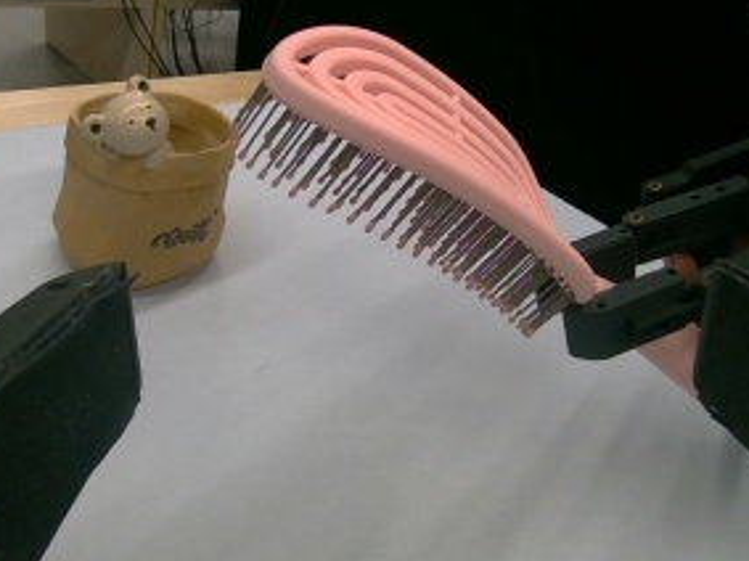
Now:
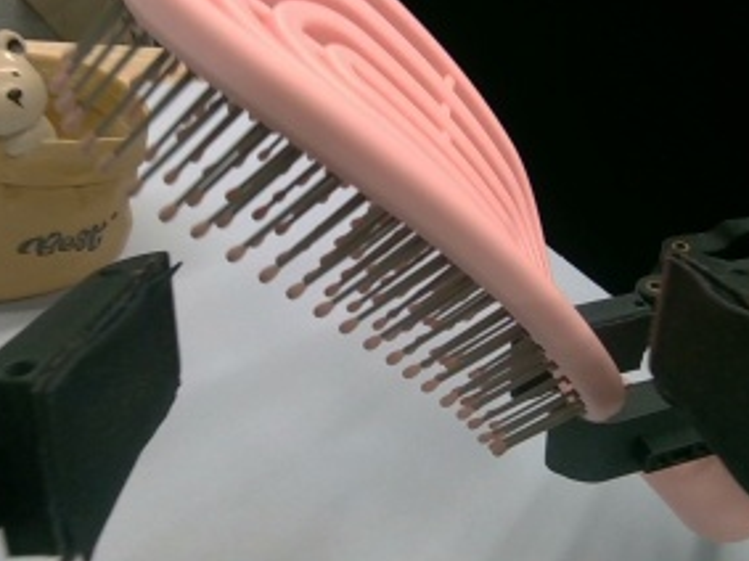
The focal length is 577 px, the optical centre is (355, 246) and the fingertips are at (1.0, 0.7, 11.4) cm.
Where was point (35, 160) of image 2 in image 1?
[163, 171]
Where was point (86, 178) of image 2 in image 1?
[196, 182]
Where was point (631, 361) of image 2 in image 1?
[625, 273]
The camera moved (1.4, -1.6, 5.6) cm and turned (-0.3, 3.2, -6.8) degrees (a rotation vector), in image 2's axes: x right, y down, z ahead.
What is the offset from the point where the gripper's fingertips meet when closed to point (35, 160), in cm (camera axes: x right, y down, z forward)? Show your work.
In image 1: (163, 171)
Lens distortion: small
Corrected for the turn = (163, 171) rotated by (0.3, -3.2, 6.8) degrees = (137, 142)
Parallax in x = 137 - 35 = 102 px
Pixels from centre = 137 - 355 = -218 px
Depth = (focal length * move right - pixels from centre * move ahead) / parallax = (577 * 1.4 - (-218) * 5.6) / 102 = (807.8 - (-1220.8)) / 102 = 2028.6 / 102 = 19.9 cm
Right of the camera = (x - centre x) * depth / focal length = (35 - 355) * 19.9 / 577 = -11.0 cm
Down from the camera = (y - centre y) * depth / focal length = (160 - 246) * 19.9 / 577 = -3.0 cm
From the fingertips = (right, down, depth) - fingertips = (-11.0, -3.0, 19.9) - (1.0, 0.7, 11.4) = (-12.0, -3.7, 8.5) cm
Between the fingers? no
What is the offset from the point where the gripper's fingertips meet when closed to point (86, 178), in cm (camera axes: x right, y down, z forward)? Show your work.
In image 1: (196, 182)
Lens distortion: small
Corrected for the turn = (196, 182) rotated by (0.3, -3.2, 6.8) degrees = (170, 157)
Parallax in x = 170 - 86 = 84 px
Pixels from centre = 170 - 355 = -185 px
Depth = (focal length * move right - pixels from centre * move ahead) / parallax = (577 * 1.4 - (-185) * 5.6) / 84 = (807.8 - (-1036)) / 84 = 1843.8 / 84 = 21.9 cm
Right of the camera = (x - centre x) * depth / focal length = (86 - 355) * 21.9 / 577 = -10.2 cm
Down from the camera = (y - centre y) * depth / focal length = (178 - 246) * 21.9 / 577 = -2.6 cm
From the fingertips = (right, down, depth) - fingertips = (-10.2, -2.6, 21.9) - (1.0, 0.7, 11.4) = (-11.2, -3.3, 10.5) cm
Between the fingers? no
